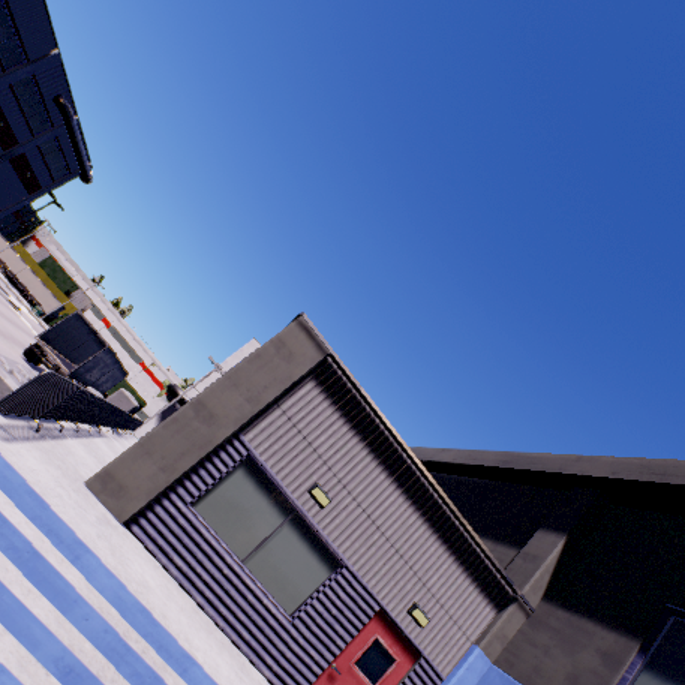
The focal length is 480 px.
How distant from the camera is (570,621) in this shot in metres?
9.58

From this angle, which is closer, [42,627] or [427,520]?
[42,627]

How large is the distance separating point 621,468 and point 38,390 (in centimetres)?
1208

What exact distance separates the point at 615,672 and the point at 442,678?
11.3 ft

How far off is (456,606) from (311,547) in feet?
11.9

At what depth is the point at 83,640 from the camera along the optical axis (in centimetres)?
501

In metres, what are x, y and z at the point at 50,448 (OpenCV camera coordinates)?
(-4.89, 1.82, 7.91)

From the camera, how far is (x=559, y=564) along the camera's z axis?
10.9 metres

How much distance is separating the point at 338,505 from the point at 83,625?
530 centimetres

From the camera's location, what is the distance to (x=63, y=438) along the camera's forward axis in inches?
378

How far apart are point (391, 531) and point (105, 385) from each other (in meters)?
35.7

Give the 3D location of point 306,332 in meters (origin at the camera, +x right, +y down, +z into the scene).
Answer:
(-0.73, -0.16, 9.84)

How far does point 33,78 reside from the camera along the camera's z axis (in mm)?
38963

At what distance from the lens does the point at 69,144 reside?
4827cm

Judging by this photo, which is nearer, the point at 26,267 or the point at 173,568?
the point at 173,568

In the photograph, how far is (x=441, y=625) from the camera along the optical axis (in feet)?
32.3

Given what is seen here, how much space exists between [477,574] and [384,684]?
120 inches

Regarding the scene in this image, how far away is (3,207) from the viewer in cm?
4920

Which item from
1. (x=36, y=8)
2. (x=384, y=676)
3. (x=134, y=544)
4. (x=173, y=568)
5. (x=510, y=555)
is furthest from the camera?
(x=36, y=8)

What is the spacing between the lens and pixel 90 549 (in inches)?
225

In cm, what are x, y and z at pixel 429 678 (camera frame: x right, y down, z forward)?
(186, 719, 955)

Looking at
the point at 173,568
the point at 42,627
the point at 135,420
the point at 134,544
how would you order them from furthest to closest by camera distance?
the point at 135,420
the point at 173,568
the point at 134,544
the point at 42,627

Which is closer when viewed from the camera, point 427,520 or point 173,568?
point 173,568
